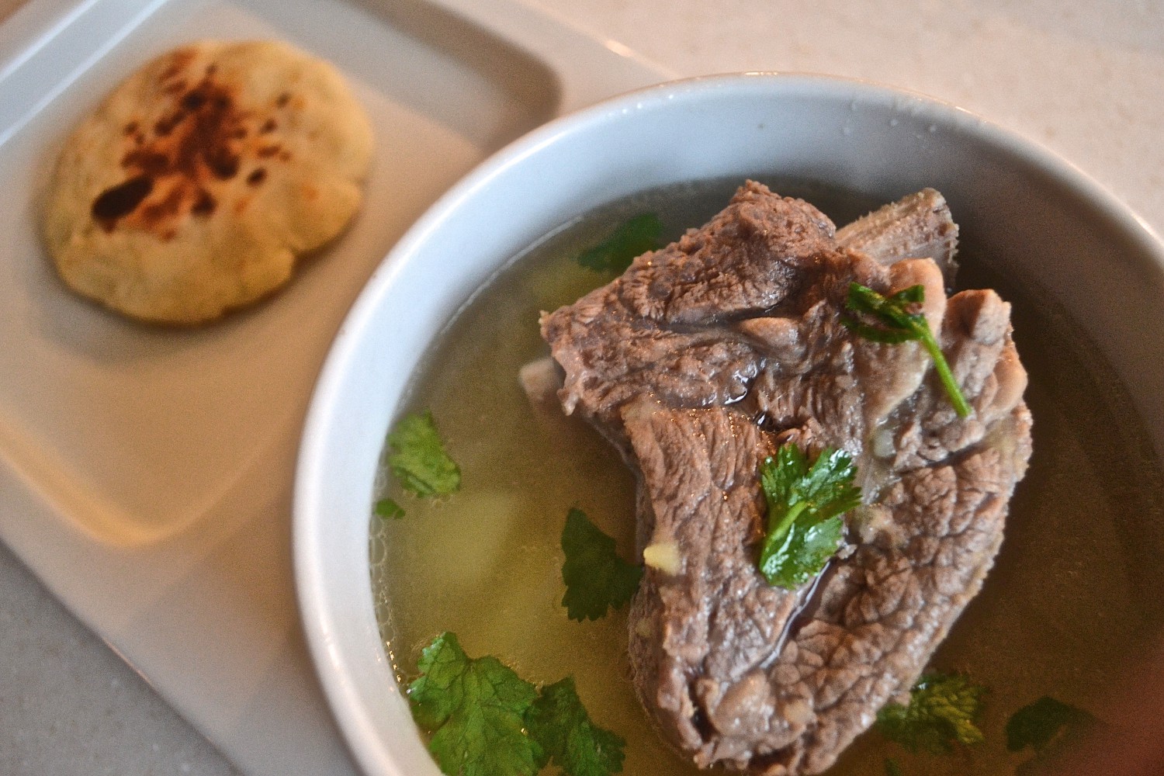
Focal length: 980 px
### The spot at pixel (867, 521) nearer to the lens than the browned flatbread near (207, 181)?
yes

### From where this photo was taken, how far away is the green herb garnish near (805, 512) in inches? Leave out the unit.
7.2

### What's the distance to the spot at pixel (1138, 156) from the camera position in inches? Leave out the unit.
9.4

